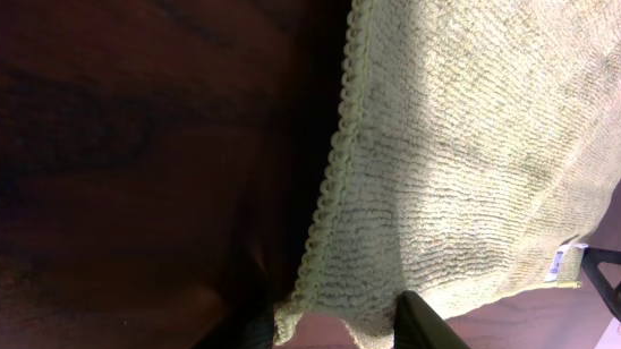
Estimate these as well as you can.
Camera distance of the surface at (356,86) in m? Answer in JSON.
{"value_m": 0.078}
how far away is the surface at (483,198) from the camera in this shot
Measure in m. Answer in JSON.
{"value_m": 0.136}
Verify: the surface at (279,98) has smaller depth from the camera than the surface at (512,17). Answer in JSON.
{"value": true}
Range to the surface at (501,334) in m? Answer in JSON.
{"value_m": 0.239}
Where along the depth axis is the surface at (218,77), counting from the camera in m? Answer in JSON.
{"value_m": 0.067}
